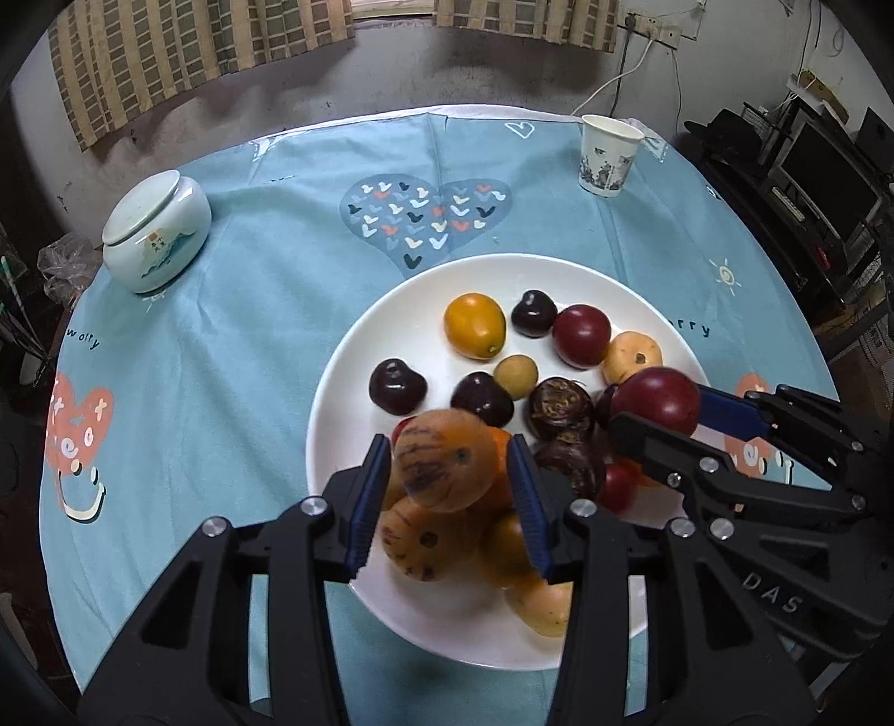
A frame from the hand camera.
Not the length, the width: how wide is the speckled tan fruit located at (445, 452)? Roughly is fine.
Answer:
3 cm
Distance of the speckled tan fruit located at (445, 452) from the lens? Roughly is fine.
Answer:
11 cm
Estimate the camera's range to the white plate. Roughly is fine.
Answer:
14 cm
